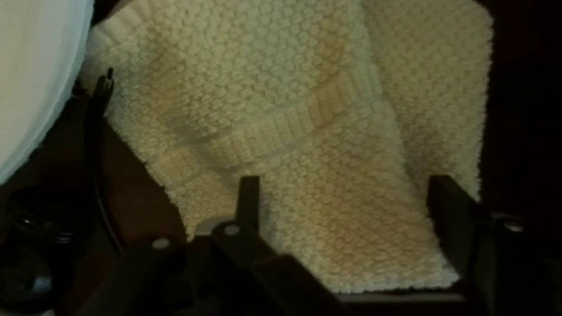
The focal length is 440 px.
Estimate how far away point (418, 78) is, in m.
0.166
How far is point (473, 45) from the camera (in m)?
0.165
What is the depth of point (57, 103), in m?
0.174
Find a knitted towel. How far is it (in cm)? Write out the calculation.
Position in the image: (297, 56)
Edges: (106, 20), (477, 166)
Size in the image = √((477 - 106)² + (166 - 20)²) = 399 px
Physical size ≈ 15.1 cm
Distance from the camera = focal length · physical size / size in the image = 440 · 15.1 / 399 = 16.7 cm
